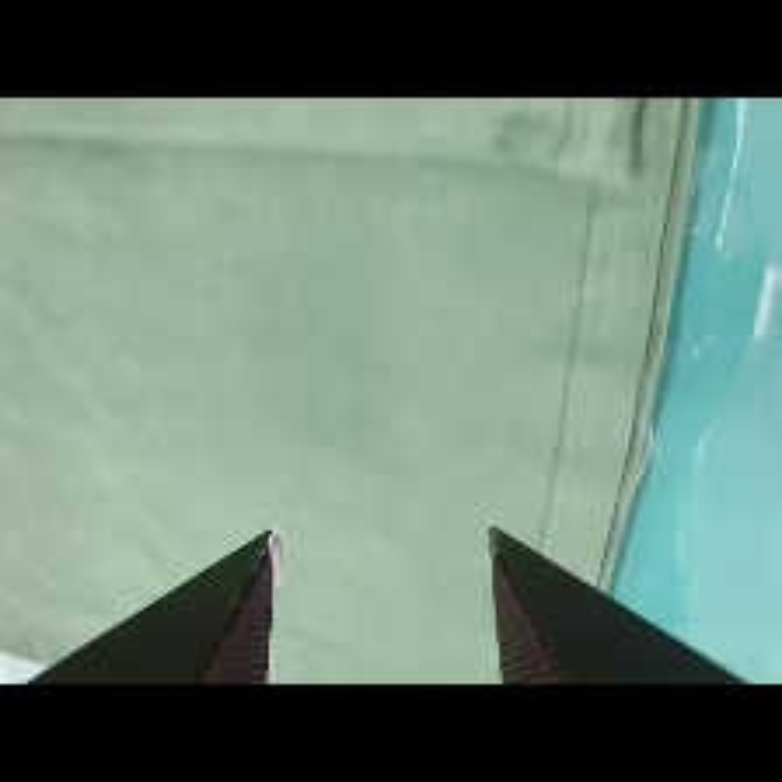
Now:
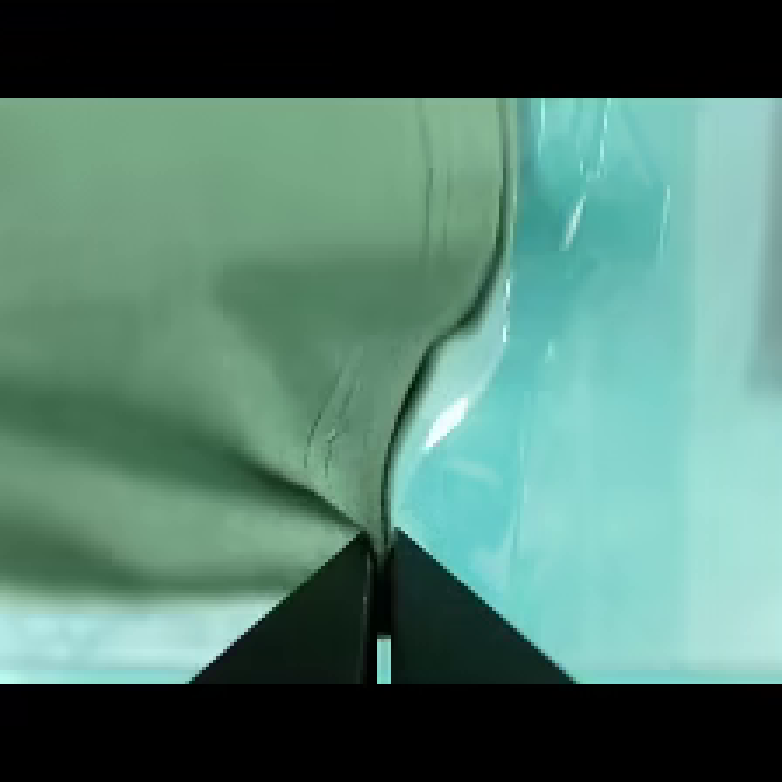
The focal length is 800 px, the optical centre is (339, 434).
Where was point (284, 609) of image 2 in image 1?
on the gripper
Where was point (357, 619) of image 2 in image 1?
on the gripper
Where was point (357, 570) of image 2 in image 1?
on the gripper
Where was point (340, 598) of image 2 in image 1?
on the gripper
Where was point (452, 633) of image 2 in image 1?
on the gripper
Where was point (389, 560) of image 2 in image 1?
on the gripper
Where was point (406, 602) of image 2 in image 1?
on the gripper
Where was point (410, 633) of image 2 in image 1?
on the gripper
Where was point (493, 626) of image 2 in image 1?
on the gripper
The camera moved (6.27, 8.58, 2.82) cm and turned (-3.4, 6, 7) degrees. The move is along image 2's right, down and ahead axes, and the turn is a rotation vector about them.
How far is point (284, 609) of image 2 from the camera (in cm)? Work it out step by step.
Same point in image 1: it moves with the camera, so can't triangulate
Depth ≈ 12.7 cm
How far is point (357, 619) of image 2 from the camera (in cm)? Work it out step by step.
Same point in image 1: it moves with the camera, so can't triangulate
Depth ≈ 12.5 cm
